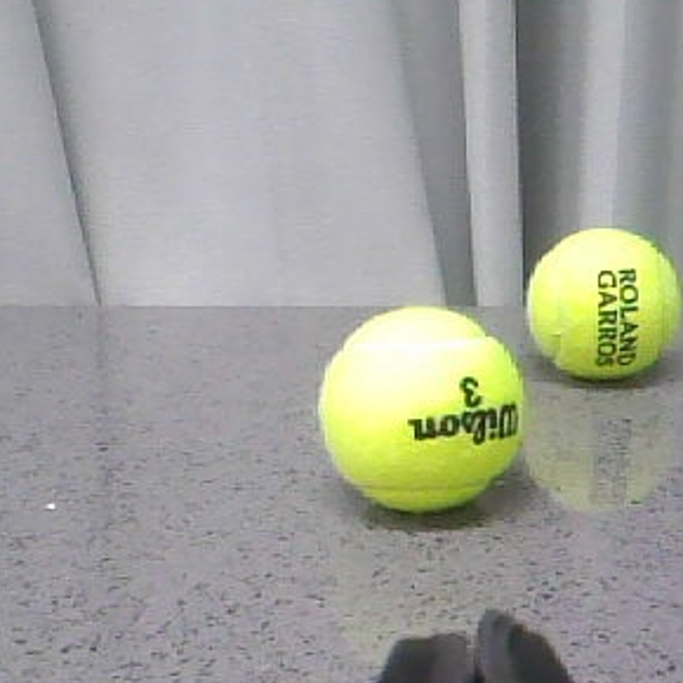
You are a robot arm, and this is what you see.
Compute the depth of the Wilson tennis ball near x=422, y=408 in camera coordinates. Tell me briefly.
The Wilson tennis ball near x=422, y=408 lies at roughly 35.5 cm from the camera.
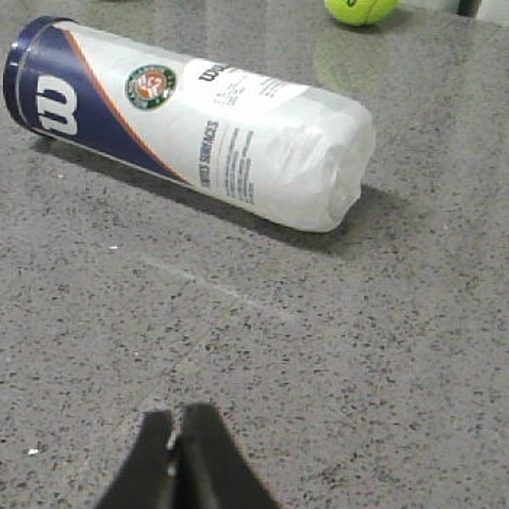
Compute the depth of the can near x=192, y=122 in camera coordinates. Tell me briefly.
The can near x=192, y=122 lies at roughly 37.7 cm from the camera.
